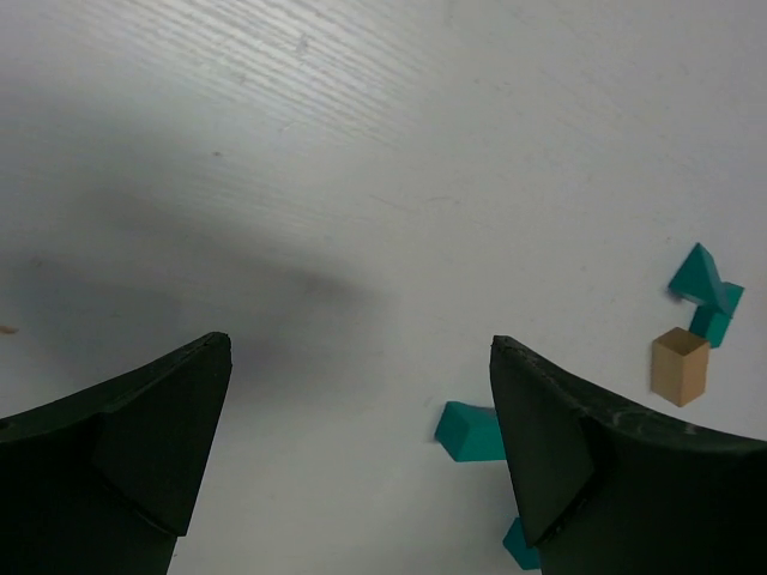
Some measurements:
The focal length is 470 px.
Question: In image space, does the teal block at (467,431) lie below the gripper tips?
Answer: Yes.

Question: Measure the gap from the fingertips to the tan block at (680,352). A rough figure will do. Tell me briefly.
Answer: My estimate: 0.28 m.

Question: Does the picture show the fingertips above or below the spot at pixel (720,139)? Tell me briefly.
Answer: In the picture, the fingertips are below the spot at pixel (720,139).

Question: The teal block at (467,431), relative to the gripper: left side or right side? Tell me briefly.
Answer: The teal block at (467,431)? right.

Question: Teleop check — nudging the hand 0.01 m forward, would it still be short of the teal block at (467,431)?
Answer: Yes

